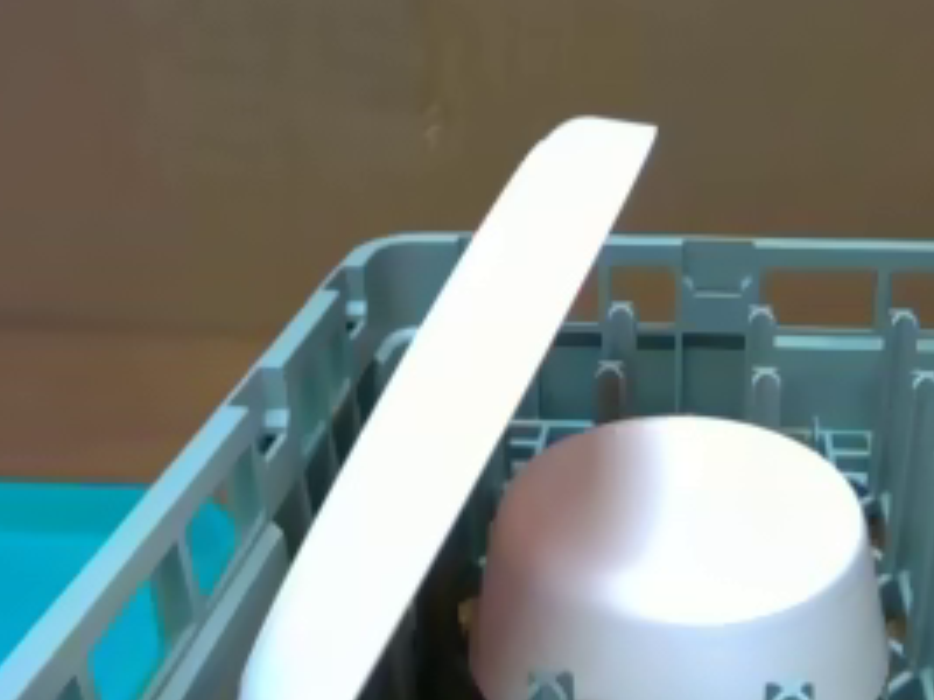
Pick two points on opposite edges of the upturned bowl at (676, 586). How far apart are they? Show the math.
Physical size ~ 10.5 cm
Edge pixels: (473, 602), (879, 602)
Apparent size = 879 - 473 = 406 px
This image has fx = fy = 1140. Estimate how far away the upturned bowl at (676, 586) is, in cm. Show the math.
Distance = focal length * physical size / apparent size = 1140 * 10.5 / 406 = 29.5 cm
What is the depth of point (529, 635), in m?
0.282
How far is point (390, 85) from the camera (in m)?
0.581
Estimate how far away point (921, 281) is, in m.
0.480
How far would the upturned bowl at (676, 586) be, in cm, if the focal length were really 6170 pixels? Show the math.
Distance = focal length * physical size / apparent size = 6170 * 10.5 / 406 = 159.6 cm
